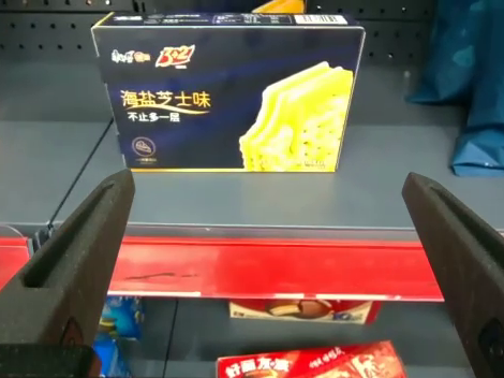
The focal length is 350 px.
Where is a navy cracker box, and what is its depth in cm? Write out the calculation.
Location: (230, 84)
Edge pixels: (107, 92), (350, 93)
Size in the image = √((350 - 107)² + (93 - 92)²) = 243 px
Actual size ≈ 16.4 cm
Depth = focal length · actual size / size in the image = 350 · 16.4 / 243 = 23.6 cm
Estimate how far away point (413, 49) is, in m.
0.44
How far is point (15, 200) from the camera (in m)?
0.25
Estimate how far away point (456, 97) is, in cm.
35.1
